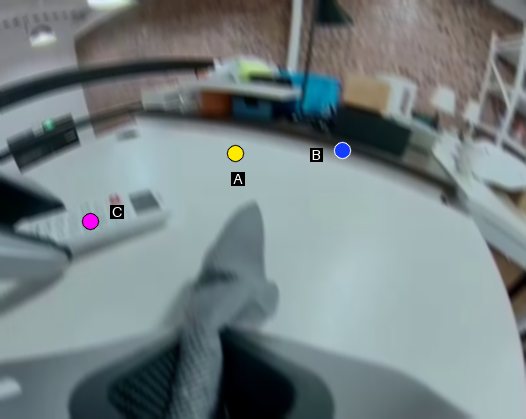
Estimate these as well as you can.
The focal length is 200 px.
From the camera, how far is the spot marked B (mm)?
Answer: approx. 534mm
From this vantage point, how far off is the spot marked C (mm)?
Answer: approx. 124mm
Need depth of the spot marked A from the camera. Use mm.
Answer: approx. 332mm
